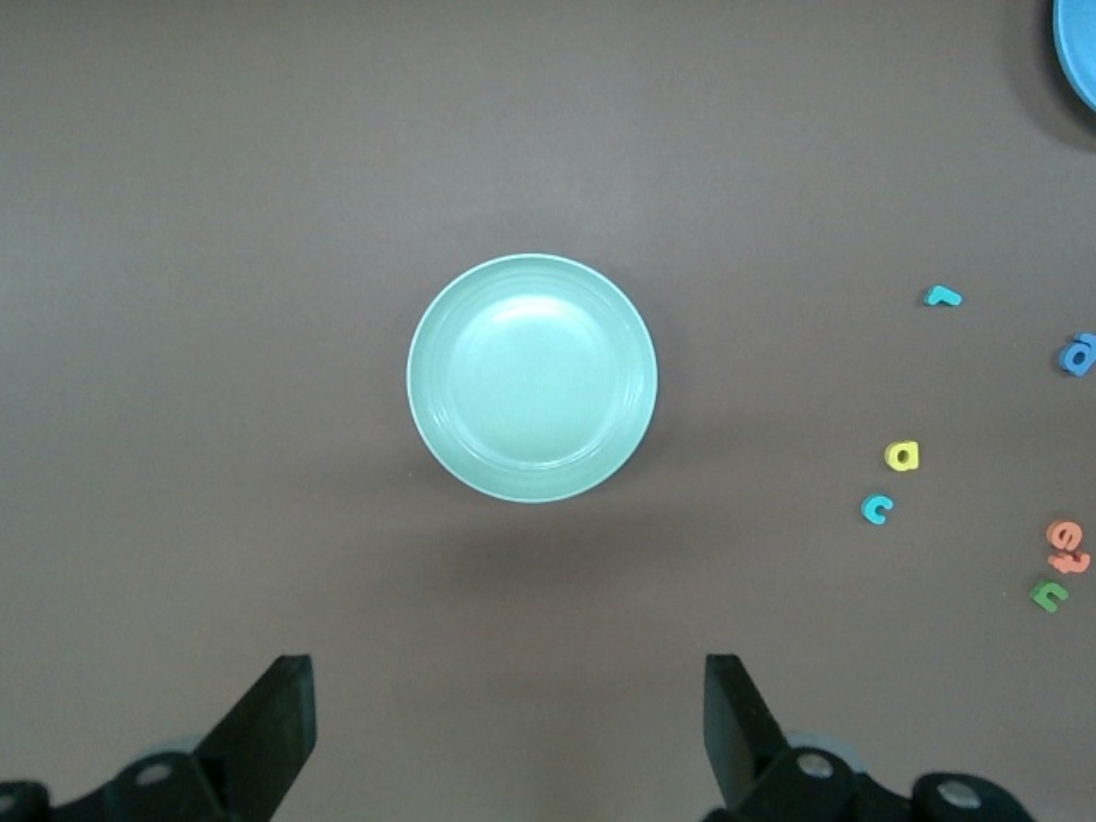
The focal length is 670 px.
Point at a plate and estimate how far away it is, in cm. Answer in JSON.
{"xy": [531, 363], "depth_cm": 54.2}
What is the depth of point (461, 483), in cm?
56.4
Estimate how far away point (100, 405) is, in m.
0.552
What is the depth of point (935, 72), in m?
0.513
